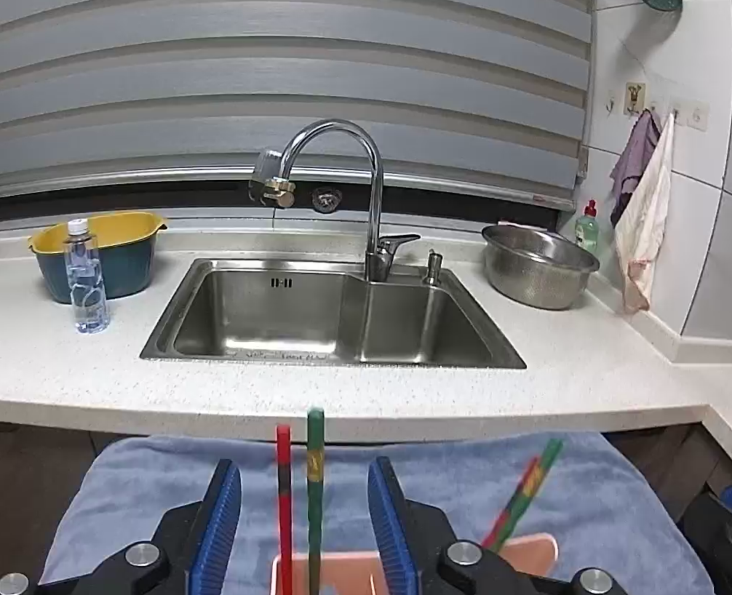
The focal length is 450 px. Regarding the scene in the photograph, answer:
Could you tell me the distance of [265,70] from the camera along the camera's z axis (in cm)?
89.1

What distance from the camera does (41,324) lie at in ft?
2.015

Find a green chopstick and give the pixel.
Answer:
(314, 521)

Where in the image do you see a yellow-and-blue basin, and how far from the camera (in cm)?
(106,250), 65.5 cm

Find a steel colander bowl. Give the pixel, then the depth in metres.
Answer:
[538, 266], 0.852 metres

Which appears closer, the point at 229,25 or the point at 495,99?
the point at 229,25

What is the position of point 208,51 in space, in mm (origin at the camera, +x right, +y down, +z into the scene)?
(-325, -562, 848)

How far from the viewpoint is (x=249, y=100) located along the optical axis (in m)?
0.912

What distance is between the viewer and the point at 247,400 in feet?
1.672

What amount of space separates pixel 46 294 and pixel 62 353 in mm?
261

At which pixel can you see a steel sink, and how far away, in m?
[331, 317], 0.995 m

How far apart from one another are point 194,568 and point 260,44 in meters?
1.025

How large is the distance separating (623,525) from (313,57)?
3.341ft

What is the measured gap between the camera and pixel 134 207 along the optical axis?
985 millimetres

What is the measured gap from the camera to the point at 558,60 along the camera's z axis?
969 mm

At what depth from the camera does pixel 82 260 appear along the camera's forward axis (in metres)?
0.579

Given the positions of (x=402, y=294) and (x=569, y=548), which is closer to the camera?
(x=569, y=548)

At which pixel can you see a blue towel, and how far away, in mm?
(156, 499), 410 mm

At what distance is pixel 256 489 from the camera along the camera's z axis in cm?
44.6

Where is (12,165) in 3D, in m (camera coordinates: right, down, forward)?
(-0.867, -0.373, 0.836)

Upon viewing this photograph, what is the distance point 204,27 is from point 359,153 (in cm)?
46.3

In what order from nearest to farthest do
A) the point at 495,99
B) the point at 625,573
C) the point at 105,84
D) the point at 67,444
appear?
the point at 625,573 < the point at 67,444 < the point at 105,84 < the point at 495,99
